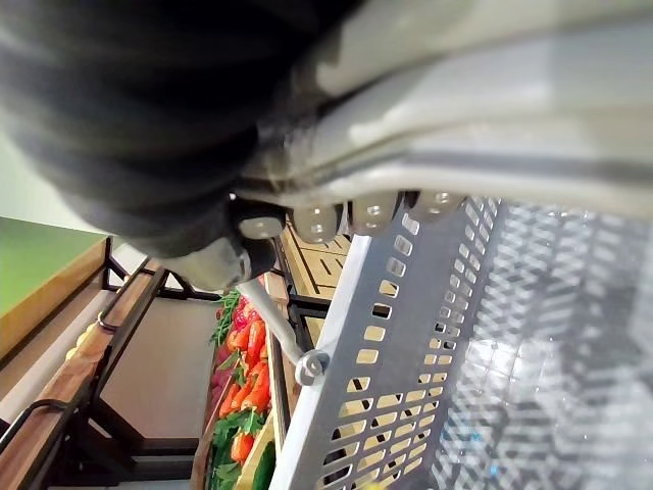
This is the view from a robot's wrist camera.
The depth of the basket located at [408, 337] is 217 mm.
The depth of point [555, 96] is 45 mm.
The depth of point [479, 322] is 264 mm.
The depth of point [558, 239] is 242 mm.
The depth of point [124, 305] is 862 mm.
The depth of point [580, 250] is 232 mm.
